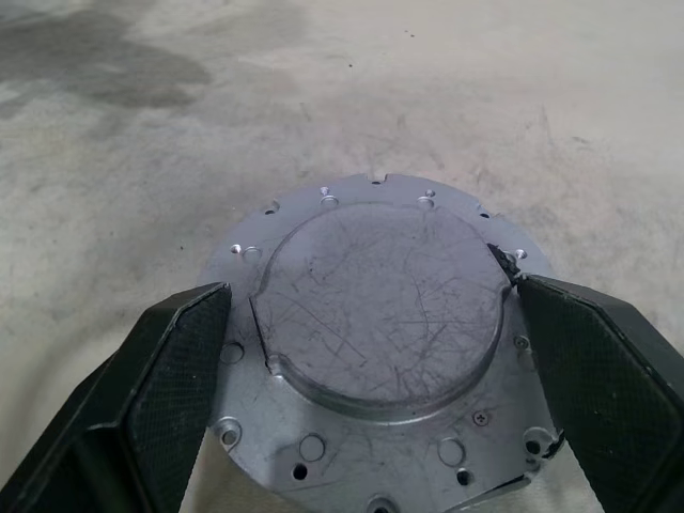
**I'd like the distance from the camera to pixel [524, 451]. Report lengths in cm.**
8.1

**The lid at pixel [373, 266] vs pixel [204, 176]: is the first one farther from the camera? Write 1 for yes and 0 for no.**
0

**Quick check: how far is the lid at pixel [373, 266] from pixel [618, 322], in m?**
0.052

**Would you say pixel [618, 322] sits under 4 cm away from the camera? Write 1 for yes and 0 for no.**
0

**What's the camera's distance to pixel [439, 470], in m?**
0.078

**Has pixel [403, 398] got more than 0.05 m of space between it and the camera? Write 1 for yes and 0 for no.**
1

